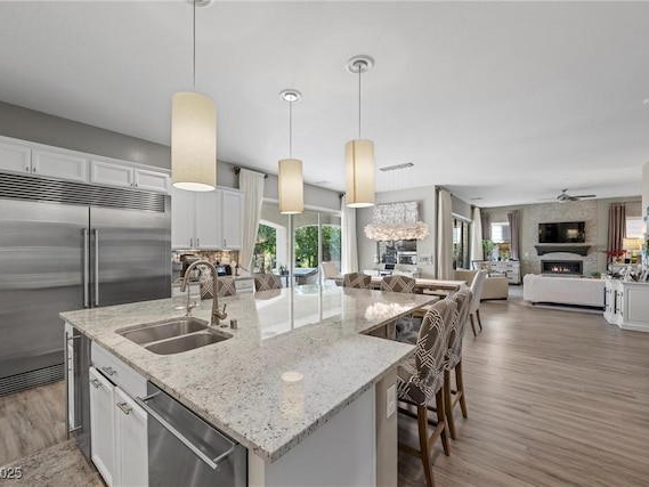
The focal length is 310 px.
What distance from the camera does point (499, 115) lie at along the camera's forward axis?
3335 mm

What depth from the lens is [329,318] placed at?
2.01 m

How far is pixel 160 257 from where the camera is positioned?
3.65m

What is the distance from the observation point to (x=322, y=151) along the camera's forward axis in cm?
448

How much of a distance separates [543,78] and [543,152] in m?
2.49

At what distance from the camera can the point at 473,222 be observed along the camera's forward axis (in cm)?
1063

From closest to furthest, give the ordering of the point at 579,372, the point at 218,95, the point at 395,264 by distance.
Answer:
1. the point at 218,95
2. the point at 579,372
3. the point at 395,264

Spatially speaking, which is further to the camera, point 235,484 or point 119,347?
point 119,347

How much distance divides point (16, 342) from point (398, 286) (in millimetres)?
3635

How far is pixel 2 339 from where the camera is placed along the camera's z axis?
105 inches

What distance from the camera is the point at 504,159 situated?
4.98 metres

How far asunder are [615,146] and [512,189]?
11.1 feet

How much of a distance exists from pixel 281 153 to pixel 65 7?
2859mm

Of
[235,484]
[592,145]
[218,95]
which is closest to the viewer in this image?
[235,484]

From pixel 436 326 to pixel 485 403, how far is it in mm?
1638

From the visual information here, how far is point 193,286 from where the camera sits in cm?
385

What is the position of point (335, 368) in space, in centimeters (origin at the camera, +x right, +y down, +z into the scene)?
(4, 48, 119)

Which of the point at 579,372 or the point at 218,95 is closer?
the point at 218,95

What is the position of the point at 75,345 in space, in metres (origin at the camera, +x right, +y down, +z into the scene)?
(-1.48, 0.61, 1.84)

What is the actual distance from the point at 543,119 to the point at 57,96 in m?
4.91

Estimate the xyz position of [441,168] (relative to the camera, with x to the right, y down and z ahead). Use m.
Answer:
(2.10, -1.35, 5.55)

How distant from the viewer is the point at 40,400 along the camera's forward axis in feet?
8.72

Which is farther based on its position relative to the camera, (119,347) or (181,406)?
(119,347)
